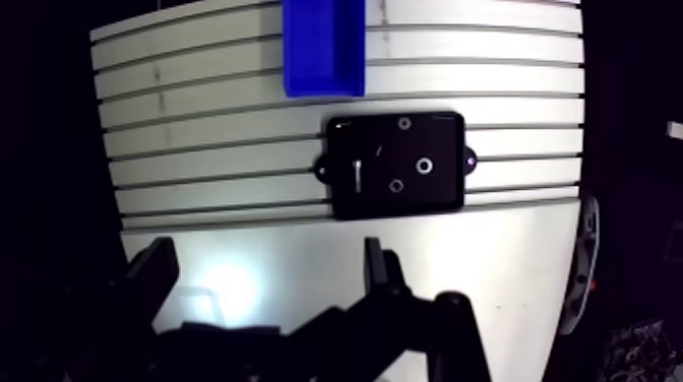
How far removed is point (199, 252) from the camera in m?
0.609

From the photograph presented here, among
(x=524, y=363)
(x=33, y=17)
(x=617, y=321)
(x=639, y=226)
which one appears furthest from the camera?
(x=617, y=321)

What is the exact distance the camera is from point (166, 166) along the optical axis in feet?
1.885

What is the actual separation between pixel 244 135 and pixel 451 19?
34.9cm

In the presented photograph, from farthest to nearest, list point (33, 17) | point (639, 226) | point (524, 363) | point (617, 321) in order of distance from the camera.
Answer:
point (617, 321)
point (639, 226)
point (524, 363)
point (33, 17)

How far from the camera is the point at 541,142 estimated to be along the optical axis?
555mm

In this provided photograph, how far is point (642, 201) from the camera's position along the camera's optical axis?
5.012ft

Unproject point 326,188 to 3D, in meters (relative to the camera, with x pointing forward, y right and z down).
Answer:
(0.585, -0.016, -0.020)

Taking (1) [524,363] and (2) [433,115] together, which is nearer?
(2) [433,115]

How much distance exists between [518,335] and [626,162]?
1375mm

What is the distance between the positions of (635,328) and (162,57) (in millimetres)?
2574

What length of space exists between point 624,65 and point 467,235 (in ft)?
4.820

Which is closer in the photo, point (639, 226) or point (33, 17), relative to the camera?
point (33, 17)

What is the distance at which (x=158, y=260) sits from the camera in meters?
0.151

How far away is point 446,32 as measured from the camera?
1.663 feet

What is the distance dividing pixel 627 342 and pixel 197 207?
2.371 m

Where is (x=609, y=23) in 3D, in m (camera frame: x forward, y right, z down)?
(1.269, 1.192, -0.780)

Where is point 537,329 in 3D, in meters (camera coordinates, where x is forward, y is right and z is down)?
(0.653, 0.386, 0.248)

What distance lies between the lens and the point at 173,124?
553 mm

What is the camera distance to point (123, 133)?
0.558 metres

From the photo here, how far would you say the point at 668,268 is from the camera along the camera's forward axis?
164.9cm

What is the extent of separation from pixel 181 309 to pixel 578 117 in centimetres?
76.1

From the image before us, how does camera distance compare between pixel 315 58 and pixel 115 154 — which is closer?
pixel 315 58
